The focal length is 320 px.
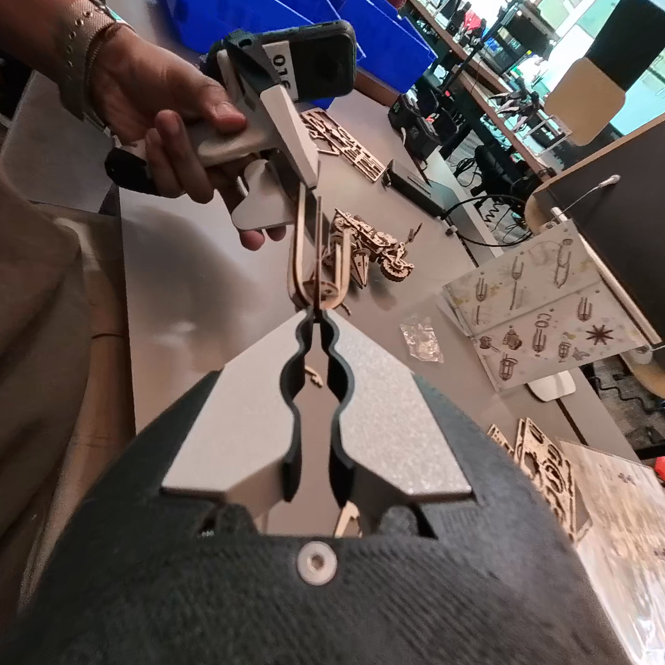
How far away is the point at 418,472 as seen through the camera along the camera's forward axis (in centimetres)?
6.8

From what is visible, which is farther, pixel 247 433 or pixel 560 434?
pixel 560 434

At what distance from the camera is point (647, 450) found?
62.59 inches

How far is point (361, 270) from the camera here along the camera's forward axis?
37.5cm

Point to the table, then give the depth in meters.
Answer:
(200, 287), 0.275 meters

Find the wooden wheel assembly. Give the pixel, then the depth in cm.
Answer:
[315, 283], 14.9 cm

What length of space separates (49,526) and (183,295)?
0.169 metres

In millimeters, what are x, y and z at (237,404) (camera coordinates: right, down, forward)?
(-25, 18, 82)

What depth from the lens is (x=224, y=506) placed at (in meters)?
0.061

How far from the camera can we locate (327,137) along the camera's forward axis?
0.551 m

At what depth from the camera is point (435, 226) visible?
62.5 cm

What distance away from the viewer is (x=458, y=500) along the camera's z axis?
64 mm

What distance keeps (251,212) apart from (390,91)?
837mm

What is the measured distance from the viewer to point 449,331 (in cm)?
46.0

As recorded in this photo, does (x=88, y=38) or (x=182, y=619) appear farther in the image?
(x=88, y=38)

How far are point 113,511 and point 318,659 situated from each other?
0.044 meters

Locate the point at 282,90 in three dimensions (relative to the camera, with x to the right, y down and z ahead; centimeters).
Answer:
(-2.7, -13.1, 17.6)

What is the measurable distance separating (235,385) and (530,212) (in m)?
0.552

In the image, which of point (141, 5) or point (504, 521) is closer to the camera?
point (504, 521)
